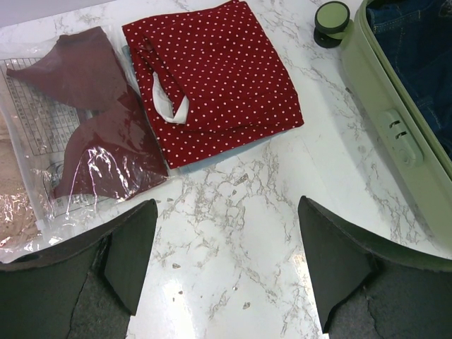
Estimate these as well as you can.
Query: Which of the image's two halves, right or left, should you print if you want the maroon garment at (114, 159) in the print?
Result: left
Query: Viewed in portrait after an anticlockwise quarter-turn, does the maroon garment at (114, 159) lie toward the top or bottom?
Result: bottom
